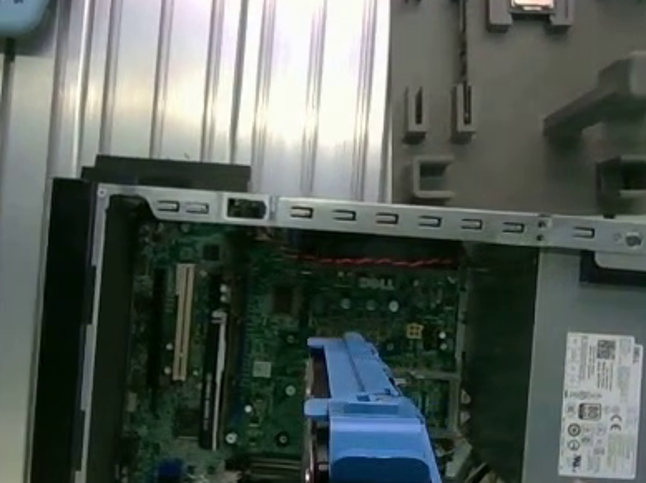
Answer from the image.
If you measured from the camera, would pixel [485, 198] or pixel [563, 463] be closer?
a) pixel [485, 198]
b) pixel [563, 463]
b
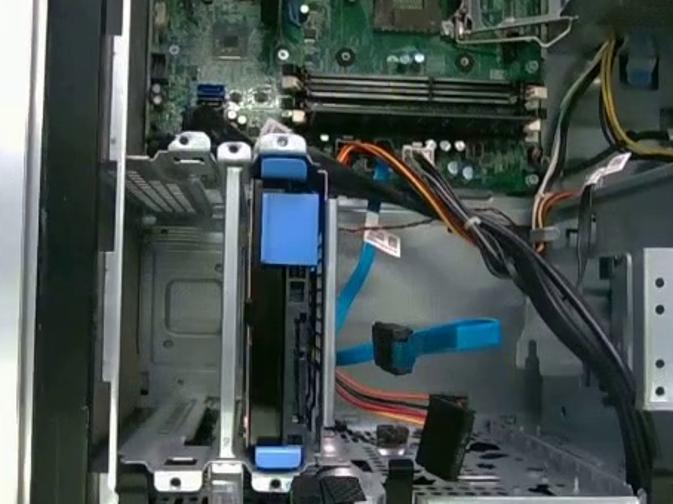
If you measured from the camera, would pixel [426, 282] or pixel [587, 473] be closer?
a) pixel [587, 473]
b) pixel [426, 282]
a
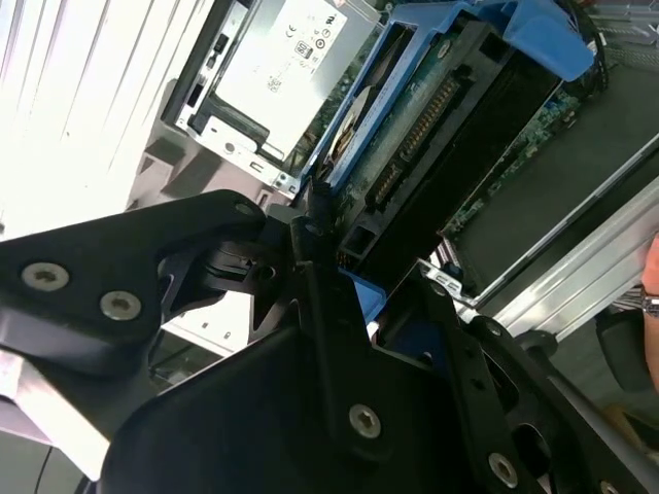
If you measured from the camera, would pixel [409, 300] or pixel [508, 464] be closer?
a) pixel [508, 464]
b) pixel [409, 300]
a
